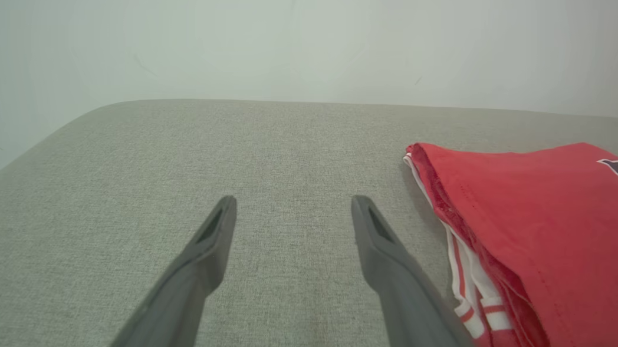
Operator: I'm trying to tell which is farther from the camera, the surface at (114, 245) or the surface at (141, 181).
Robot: the surface at (141, 181)
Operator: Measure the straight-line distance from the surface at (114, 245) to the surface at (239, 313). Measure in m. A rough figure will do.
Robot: 0.11 m
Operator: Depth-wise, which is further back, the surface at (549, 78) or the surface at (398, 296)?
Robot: the surface at (549, 78)
